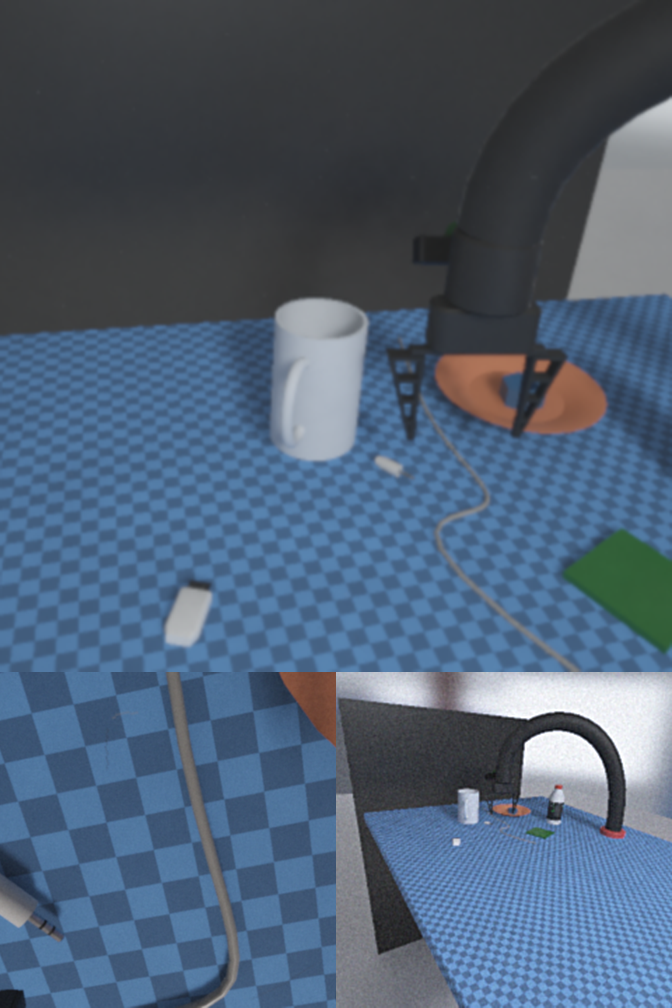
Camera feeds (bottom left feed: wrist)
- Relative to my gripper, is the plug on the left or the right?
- left
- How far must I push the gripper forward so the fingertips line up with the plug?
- 3.0 centimeters
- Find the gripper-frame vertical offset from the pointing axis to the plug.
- up 1.0 centimeters
